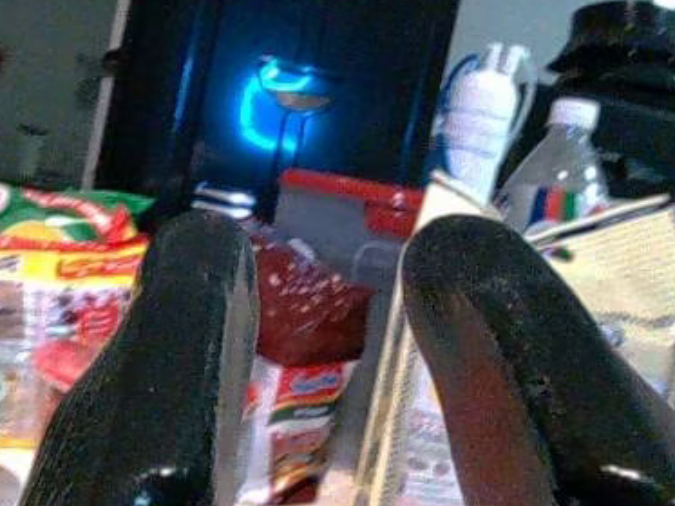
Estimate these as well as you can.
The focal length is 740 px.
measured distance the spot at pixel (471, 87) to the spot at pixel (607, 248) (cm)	27.9
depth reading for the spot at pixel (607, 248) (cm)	42.6
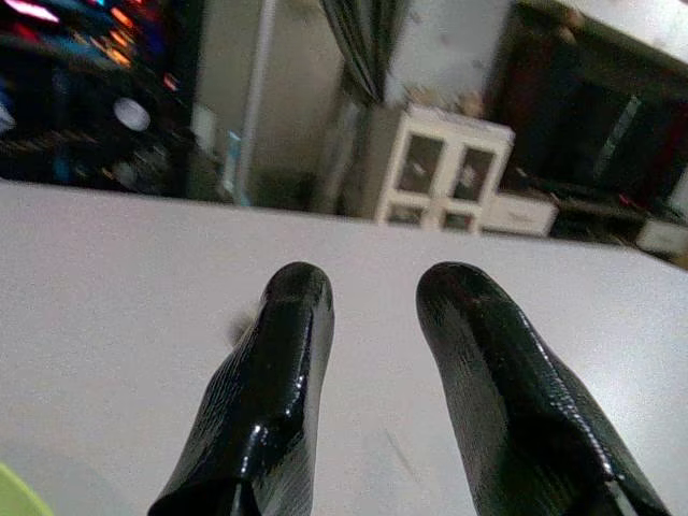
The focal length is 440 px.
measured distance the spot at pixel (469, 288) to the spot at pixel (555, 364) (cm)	2.3
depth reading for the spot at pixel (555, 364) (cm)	6.6
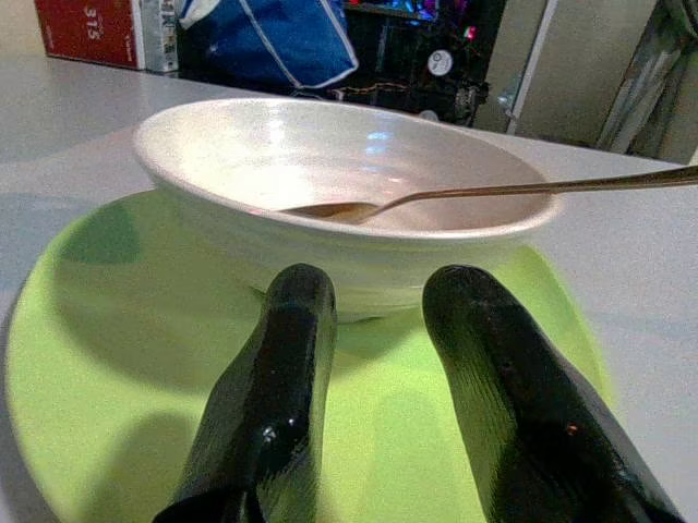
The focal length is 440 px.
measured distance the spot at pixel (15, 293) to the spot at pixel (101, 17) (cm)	67.2
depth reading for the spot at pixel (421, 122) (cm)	22.0
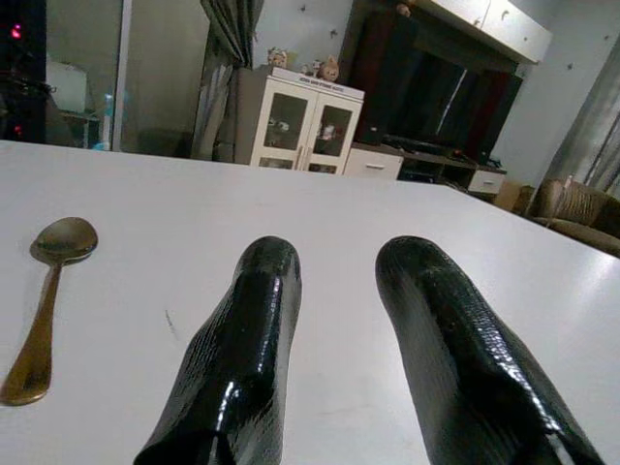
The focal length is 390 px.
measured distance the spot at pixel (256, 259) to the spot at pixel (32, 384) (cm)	16.8
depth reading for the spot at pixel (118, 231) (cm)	34.7
